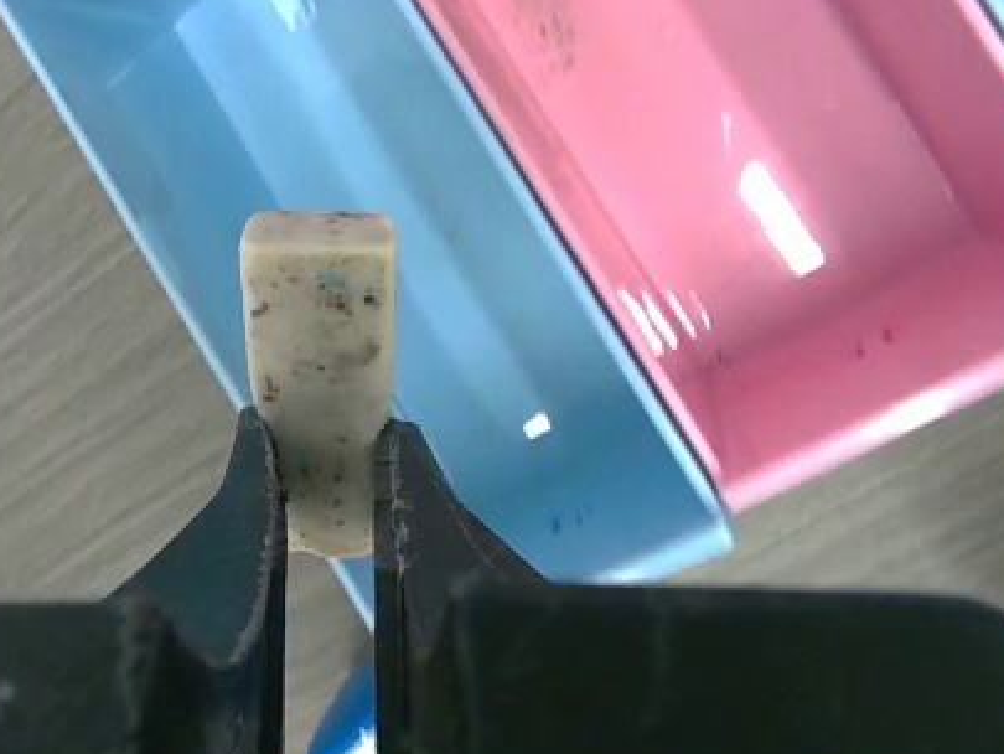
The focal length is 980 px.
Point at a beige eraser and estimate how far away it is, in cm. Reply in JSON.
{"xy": [318, 271], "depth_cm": 12.5}
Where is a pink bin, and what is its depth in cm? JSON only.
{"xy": [829, 212], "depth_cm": 22.4}
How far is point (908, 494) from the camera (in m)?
0.231
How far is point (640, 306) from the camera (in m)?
0.235
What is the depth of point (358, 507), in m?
0.140
